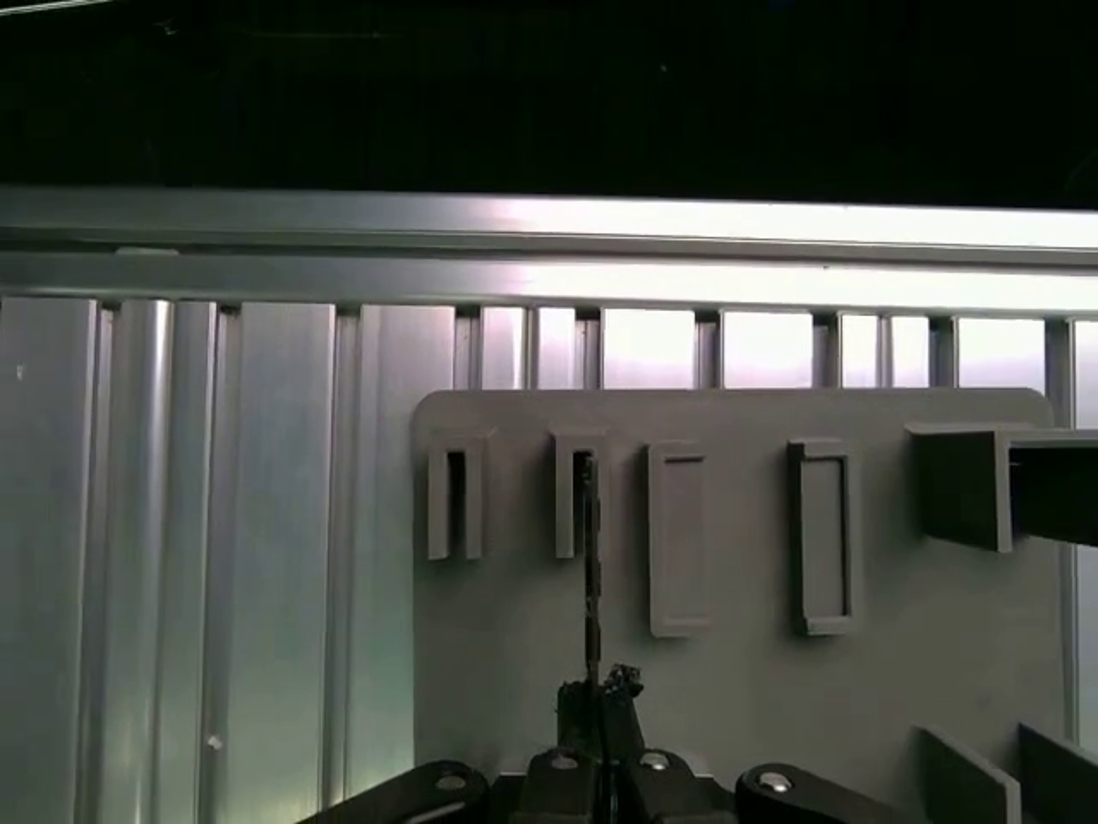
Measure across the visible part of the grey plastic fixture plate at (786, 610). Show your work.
Physical size ≈ 20.9 cm
Edge pixels: (416, 602), (1061, 598)
Size in the image = √((1061 - 416)² + (602 - 598)²) = 645 px
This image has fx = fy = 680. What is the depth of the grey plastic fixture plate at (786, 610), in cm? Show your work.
Distance from the camera = focal length · physical size / size in the image = 680 · 20.9 / 645 = 22.0 cm
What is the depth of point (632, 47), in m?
1.02
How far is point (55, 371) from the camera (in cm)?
21.9
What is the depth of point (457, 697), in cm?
21.4
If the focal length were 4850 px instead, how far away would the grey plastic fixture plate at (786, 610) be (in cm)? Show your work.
Distance from the camera = focal length · physical size / size in the image = 4850 · 20.9 / 645 = 157.2 cm
